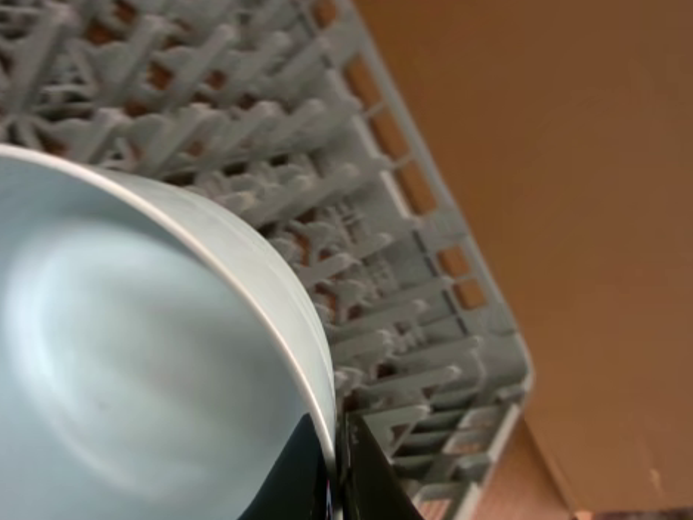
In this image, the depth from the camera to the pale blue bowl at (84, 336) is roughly 5.5in.
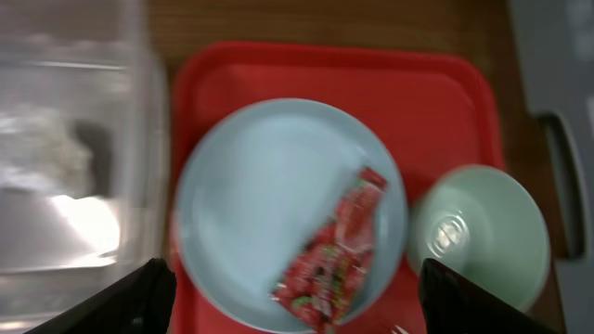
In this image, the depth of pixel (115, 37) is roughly 9.7in.
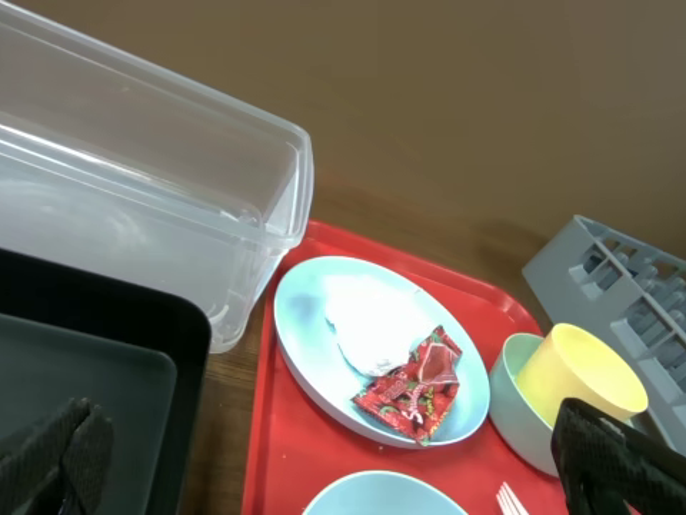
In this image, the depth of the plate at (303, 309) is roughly 14.6in.
